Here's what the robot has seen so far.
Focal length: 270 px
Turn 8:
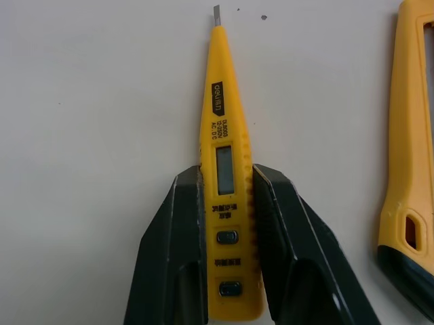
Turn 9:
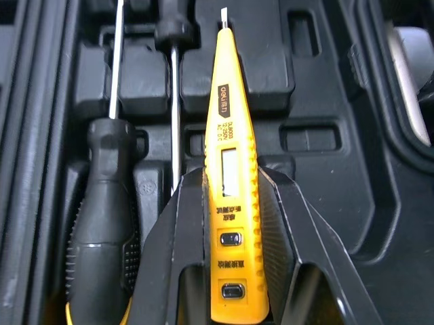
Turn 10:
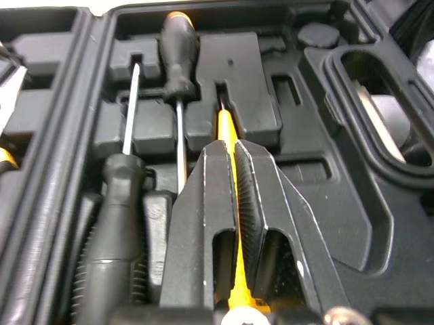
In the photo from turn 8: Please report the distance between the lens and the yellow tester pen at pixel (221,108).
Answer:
I'd estimate 9.9 centimetres.
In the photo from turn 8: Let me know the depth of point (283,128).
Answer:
Its depth is about 10.8 centimetres.
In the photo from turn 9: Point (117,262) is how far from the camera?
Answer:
I'd estimate 8.6 centimetres.
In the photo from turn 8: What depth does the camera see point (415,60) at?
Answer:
The camera is 10.6 centimetres from point (415,60).
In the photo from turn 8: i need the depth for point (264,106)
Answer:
11.1 centimetres or so.
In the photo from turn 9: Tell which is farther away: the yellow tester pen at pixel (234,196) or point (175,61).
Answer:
My answer is point (175,61).
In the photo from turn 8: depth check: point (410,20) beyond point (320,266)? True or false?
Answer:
True
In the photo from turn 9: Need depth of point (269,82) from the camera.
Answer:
Around 11.2 centimetres.
